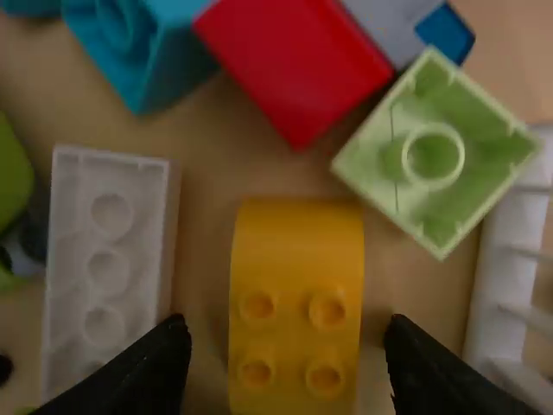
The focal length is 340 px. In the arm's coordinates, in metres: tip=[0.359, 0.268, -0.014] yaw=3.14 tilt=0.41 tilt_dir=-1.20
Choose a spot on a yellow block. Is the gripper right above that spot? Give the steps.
Yellow block: pixel (298, 251)
Going straight down, the gripper lands at: (285, 333)
Error right in the image ≈ 0.005 m
Error up in the image ≈ 0.026 m
Image right, in the arm's axes = (cos(yaw), sin(yaw)) = (cos(3.14), sin(3.14)) = (-1.000, 0.002)
Image up, in the arm's axes = (-sin(yaw), cos(yaw)) = (-0.002, -1.000)
Move = error right × image right + error up × image up = 0.005 × (-1.000, 0.002) + 0.026 × (-0.002, -1.000) = (-0.005, -0.026) m
New position = tip + move = (0.359, 0.268) + (-0.005, -0.026) = (0.354, 0.242) m
Distance to move = √((-0.005)² + (-0.026)²) = 0.026 m
Lined up (within 0.02 m)? 0.026 ≥ 0.02, so no
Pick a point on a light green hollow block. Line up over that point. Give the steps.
Light green hollow block: pixel (438, 151)
Going straight down, the gripper lands at: (285, 333)
Error right in the image ≈ 0.037 m
Error up in the image ≈ 0.049 m
Image right, in the arm's axes = (cos(yaw), sin(yaw)) = (cos(3.14), sin(3.14)) = (-1.000, 0.002)
Image up, in the arm's axes = (-sin(yaw), cos(yaw)) = (-0.002, -1.000)
Move = error right × image right + error up × image up = 0.037 × (-1.000, 0.002) + 0.049 × (-0.002, -1.000) = (-0.037, -0.049) m
New position = tip + move = (0.359, 0.268) + (-0.037, -0.049) = (0.322, 0.219) m
Distance to move = √((-0.037)² + (-0.049)²) = 0.061 m
Lined up before the move (within 0.02 m)? 0.061 ≥ 0.02, so no
